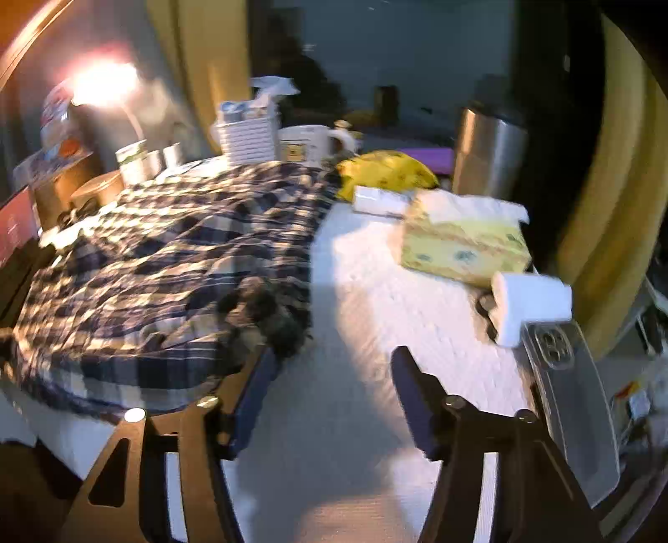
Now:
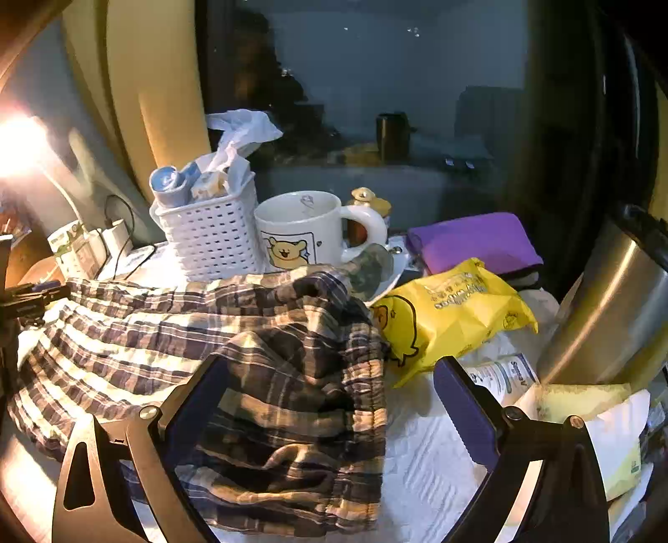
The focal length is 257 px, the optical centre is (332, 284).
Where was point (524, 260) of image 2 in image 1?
hidden
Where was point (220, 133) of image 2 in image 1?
[258, 89]
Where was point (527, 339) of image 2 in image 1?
hidden
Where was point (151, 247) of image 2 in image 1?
[199, 161]
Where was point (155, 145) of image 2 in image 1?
[216, 92]
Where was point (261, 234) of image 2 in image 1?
[280, 142]
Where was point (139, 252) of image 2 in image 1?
[189, 164]
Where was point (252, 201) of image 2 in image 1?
[277, 126]
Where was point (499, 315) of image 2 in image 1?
[405, 168]
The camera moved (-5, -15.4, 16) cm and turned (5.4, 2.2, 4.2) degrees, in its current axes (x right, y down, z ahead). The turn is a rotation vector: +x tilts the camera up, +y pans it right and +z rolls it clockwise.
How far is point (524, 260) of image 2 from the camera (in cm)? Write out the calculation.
Match in image 1: hidden, so can't triangulate
Estimated depth ≈ 26.3 cm
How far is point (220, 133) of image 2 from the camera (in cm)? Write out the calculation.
Match in image 1: (258, 89)
Lens distortion: too large to triangulate
Estimated depth ≈ 27.0 cm
